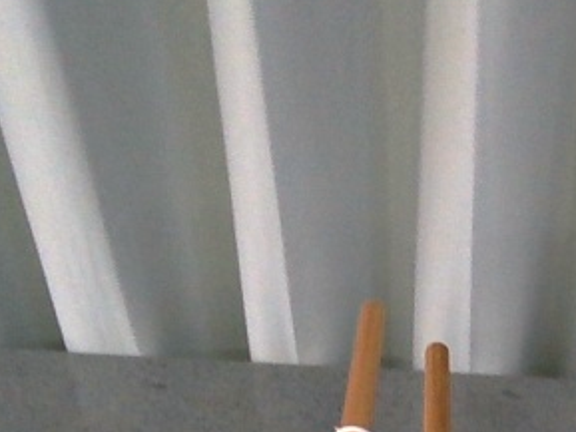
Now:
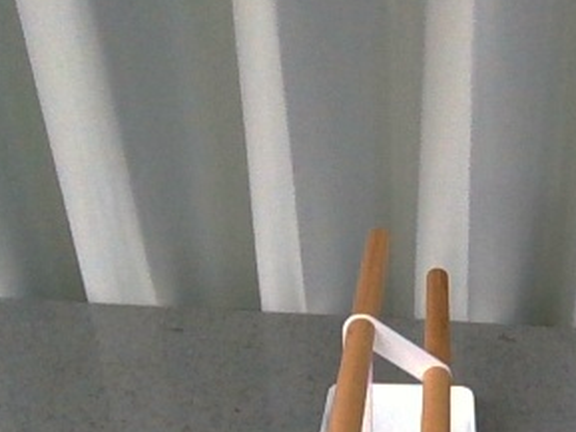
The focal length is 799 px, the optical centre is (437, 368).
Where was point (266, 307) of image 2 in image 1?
[254, 357]
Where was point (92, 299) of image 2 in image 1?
[70, 348]
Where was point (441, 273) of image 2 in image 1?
[441, 348]
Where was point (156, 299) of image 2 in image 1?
[137, 348]
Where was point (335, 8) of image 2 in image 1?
[325, 48]
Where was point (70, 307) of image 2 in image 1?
[46, 358]
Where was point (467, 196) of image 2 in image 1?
[469, 247]
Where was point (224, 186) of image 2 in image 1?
[208, 230]
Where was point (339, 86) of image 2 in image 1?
[330, 129]
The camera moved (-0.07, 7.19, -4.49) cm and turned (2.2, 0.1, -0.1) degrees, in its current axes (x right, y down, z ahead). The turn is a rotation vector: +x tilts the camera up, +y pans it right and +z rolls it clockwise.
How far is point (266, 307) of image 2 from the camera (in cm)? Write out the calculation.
Match in image 1: (254, 357)
Lens distortion: small
With the camera's turn undone = (254, 357) rotated by (-2.2, -0.1, 0.1) degrees = (252, 387)
Disparity in y = 387 - 307 = 80 px
Pixels from centre = 387 - 368 = 19 px
Depth = (focal length × move down - pixels from centre × move ahead) / disparity = (799 × 7.19 - 19 × (-4.49)) / 80 = (5744.81 - (-85.31)) / 80 = 5830.12 / 80 = 72.9 cm
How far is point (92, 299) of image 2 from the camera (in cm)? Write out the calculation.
Match in image 1: (70, 348)
Lens distortion: small
With the camera's turn undone = (70, 348) rotated by (-2.2, -0.1, 0.1) degrees = (68, 378)
Disparity in y = 378 - 299 = 79 px
Pixels from centre = 378 - 368 = 10 px
Depth = (focal length × move down - pixels from centre × move ahead) / disparity = (799 × 7.19 - 10 × (-4.49)) / 79 = (5744.81 - (-44.9)) / 79 = 5789.71 / 79 = 73.3 cm
